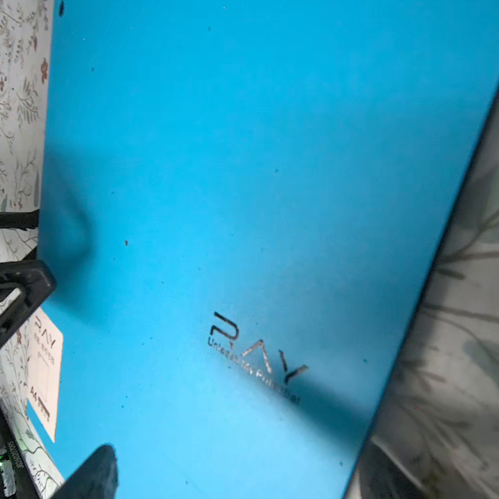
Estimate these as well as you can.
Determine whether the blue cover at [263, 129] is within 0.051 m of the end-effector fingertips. no
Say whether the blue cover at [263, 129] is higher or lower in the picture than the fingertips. higher
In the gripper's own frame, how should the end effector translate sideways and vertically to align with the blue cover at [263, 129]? 0.009 m right and 0.078 m up
